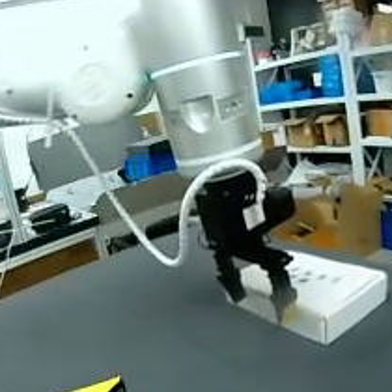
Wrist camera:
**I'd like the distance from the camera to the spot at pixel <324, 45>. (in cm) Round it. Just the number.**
318

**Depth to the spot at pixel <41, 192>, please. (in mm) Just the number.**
2702

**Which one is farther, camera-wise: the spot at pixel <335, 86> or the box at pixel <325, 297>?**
spot at pixel <335, 86>

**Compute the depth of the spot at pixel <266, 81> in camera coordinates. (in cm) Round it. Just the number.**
398

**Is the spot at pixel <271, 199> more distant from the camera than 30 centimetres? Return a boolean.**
true

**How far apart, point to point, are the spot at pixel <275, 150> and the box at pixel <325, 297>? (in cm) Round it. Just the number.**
216

